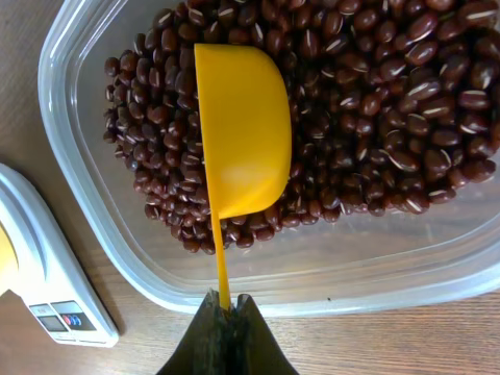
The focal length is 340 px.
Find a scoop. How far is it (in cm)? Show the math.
Position in the image: (243, 99)
Endpoints: (237, 46), (254, 212)
Span in pixels = sqrt((254 - 237)**2 + (212 - 46)**2) = 167 px
True span ~ 5.3 cm
Distance from the camera = focal length * true span / span in pixels = 340 * 5.3 / 167 = 10.8 cm
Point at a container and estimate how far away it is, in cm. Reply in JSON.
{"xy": [373, 249], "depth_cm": 15.9}
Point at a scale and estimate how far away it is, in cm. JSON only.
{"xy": [53, 288], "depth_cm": 33.8}
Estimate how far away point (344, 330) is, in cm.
18.5
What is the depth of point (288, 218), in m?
0.127
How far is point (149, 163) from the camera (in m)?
0.142
